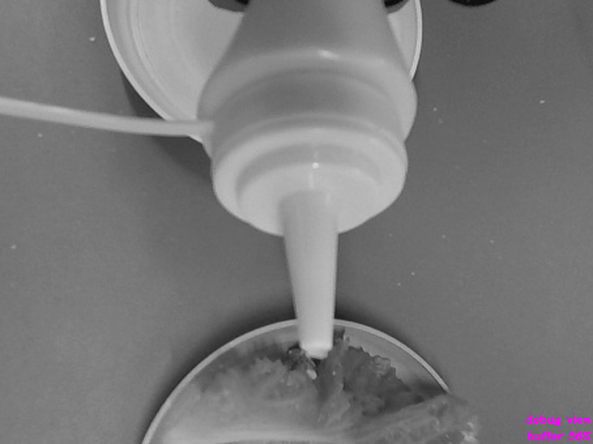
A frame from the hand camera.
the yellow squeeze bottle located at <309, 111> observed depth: 86mm
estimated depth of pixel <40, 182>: 273mm
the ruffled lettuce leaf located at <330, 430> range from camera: 263mm
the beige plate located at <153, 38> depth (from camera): 291mm
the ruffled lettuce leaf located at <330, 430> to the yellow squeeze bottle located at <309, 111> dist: 217mm
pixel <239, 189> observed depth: 93mm
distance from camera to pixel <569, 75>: 393mm
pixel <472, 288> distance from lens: 350mm
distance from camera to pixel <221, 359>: 269mm
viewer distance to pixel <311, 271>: 89mm
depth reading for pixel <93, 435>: 269mm
